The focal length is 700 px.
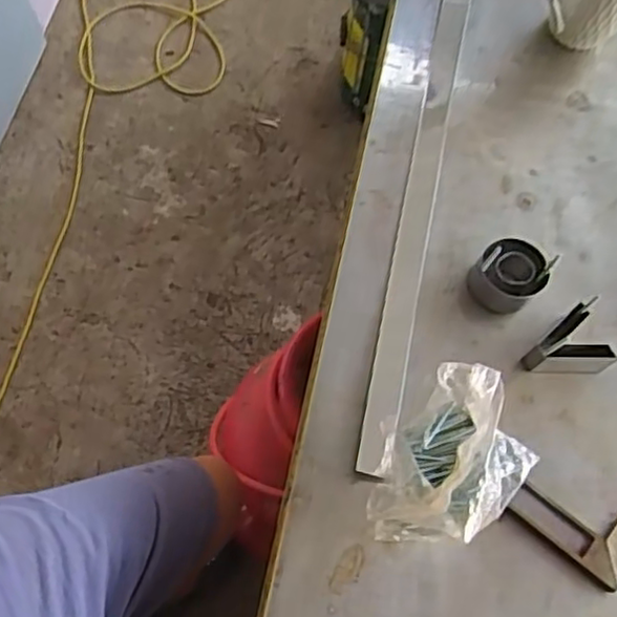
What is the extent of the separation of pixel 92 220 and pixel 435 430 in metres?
1.116

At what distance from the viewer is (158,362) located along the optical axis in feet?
4.417

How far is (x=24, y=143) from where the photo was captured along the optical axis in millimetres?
1520

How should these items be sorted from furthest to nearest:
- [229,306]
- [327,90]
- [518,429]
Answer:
[327,90] → [229,306] → [518,429]

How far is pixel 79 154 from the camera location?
1.559m

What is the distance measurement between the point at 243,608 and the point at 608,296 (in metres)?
0.709

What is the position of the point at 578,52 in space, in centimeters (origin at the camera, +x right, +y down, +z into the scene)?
(24.9, -23.6, 77.4)

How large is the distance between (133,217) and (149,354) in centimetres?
31.3

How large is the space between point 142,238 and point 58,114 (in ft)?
1.190

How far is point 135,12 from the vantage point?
68.03 inches

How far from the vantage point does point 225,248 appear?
150.1cm

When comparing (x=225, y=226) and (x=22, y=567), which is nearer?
(x=22, y=567)

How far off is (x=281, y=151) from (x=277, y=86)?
0.546ft

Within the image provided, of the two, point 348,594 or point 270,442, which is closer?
point 348,594

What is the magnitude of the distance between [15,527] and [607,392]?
476 millimetres

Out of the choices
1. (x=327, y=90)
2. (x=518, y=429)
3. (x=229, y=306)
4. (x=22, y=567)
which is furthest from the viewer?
(x=327, y=90)

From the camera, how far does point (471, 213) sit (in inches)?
26.10

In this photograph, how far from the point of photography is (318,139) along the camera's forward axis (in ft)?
5.403

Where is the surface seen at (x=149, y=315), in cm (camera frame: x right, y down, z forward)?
(-31.9, 1.3, 138.9)

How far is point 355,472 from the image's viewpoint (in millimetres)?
534

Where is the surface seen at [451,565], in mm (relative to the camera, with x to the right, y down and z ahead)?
(104, 188, 514)

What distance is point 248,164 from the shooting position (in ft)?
5.296

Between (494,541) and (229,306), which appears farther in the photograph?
(229,306)
